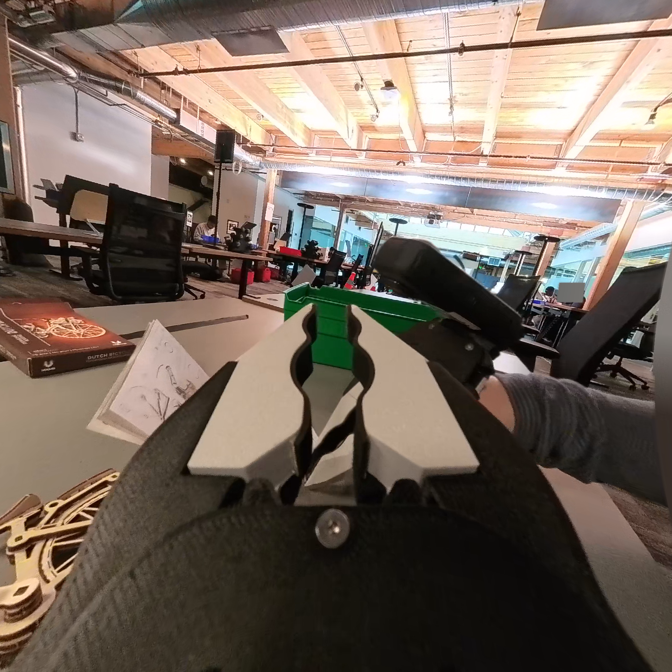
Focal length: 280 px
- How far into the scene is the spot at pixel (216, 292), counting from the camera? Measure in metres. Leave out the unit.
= 4.36
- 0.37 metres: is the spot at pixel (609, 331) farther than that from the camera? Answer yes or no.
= yes
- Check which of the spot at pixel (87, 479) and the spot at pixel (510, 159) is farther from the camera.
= spot at pixel (510, 159)
